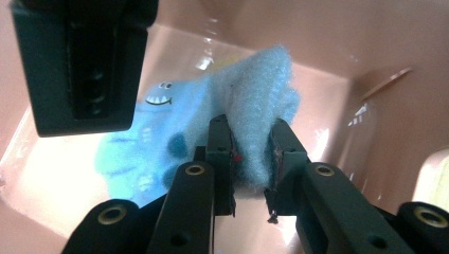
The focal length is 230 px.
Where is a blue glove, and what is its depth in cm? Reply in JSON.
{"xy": [248, 101], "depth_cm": 9.6}
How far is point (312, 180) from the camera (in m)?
0.07
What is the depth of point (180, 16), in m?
0.17
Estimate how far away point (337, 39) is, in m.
0.13
